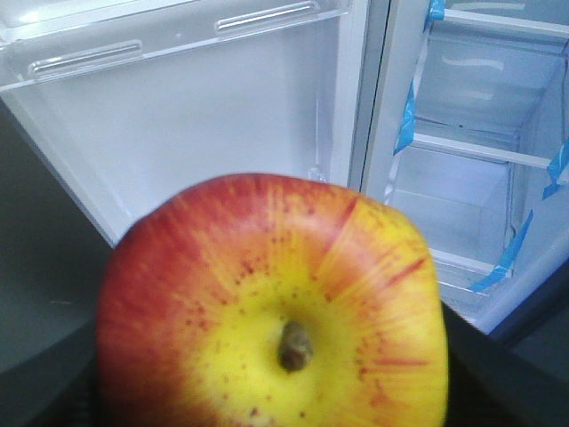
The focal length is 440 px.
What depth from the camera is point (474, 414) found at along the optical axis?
7.7 centimetres

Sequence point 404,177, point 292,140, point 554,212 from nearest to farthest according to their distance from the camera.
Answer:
point 292,140 → point 554,212 → point 404,177

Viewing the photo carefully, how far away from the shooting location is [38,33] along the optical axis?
32.7 centimetres

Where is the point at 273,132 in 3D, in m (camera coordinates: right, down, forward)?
(-0.011, -0.082, 0.531)

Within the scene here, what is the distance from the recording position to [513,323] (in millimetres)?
949

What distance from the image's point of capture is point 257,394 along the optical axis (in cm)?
7.7

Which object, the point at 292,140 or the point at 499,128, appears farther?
the point at 499,128

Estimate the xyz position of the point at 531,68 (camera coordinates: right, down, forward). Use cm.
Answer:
(55.9, -29.4, 99.5)

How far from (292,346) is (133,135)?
0.430 metres

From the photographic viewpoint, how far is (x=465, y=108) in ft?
3.757

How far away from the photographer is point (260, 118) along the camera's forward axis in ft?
1.665

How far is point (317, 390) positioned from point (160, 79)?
39.9 centimetres

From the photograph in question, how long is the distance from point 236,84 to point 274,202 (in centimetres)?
39.7

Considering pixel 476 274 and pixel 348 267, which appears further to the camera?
pixel 476 274

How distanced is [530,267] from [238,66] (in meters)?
0.702

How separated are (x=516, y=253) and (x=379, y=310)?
96.8 centimetres

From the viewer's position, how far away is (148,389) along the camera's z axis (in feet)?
0.251

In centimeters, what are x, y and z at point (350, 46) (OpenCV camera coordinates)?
(6.6, -14.8, 42.6)

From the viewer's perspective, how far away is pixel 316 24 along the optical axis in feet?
1.390

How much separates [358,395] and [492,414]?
2.1 cm

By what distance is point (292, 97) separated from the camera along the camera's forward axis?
49.6 cm

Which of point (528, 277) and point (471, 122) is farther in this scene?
point (471, 122)

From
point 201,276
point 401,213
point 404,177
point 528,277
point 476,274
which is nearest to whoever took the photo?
point 201,276
